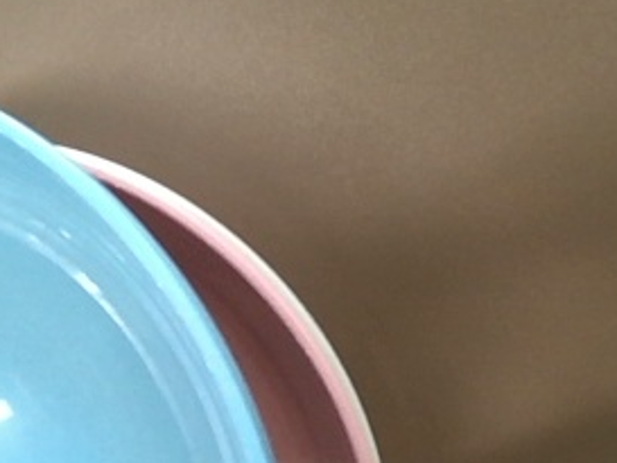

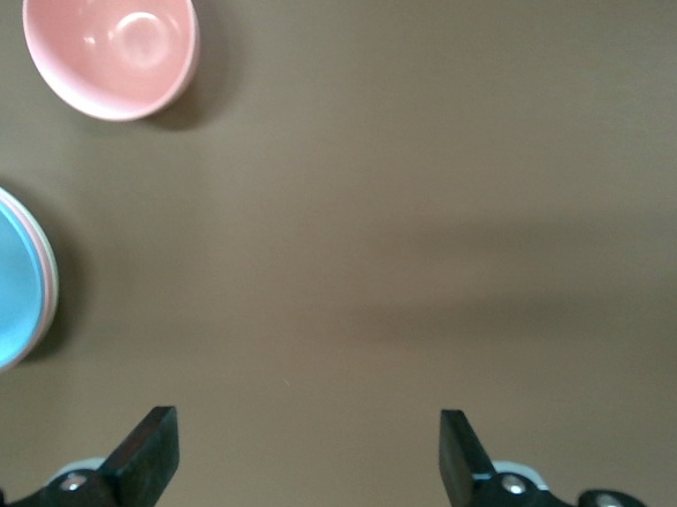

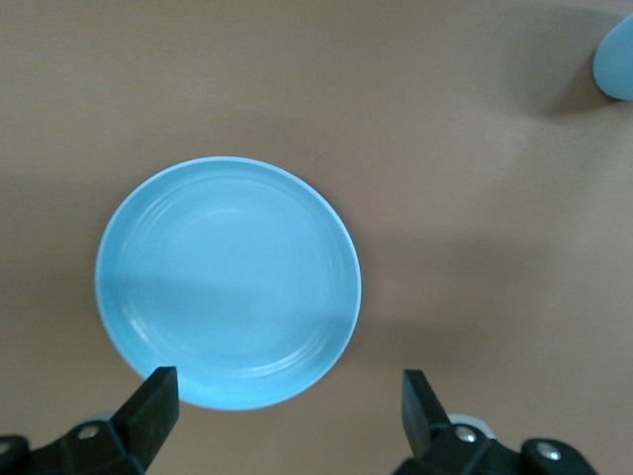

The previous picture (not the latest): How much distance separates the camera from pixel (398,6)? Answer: 37.5 centimeters
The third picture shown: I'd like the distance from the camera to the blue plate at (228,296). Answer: 30.6 centimeters
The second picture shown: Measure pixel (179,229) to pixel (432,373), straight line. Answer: 28.5 centimeters
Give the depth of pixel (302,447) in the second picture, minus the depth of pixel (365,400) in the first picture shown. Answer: 24.6 centimeters
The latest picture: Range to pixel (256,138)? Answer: 28.8 centimeters
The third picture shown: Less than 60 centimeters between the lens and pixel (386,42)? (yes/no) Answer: Yes
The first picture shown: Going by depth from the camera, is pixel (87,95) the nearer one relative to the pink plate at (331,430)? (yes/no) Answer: No
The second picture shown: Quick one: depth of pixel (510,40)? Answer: 37.4 centimeters
